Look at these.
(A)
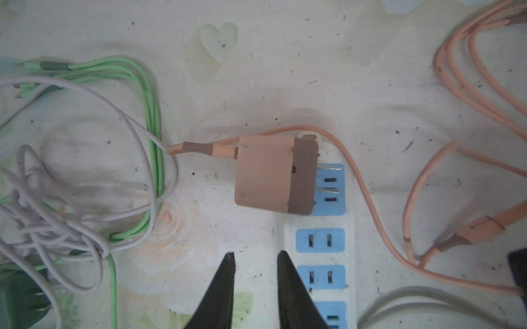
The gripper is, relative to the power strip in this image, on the left.
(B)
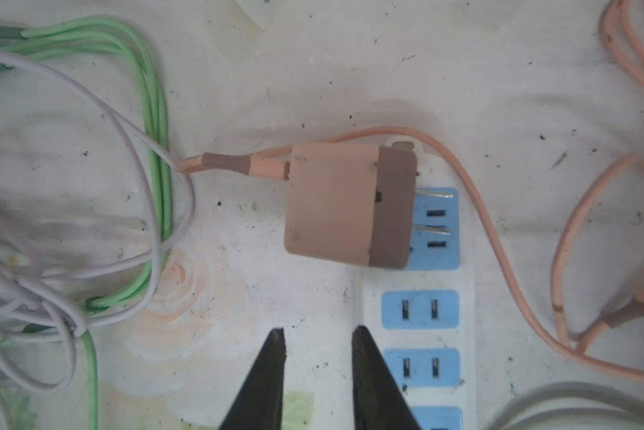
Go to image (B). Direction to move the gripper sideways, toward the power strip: right.
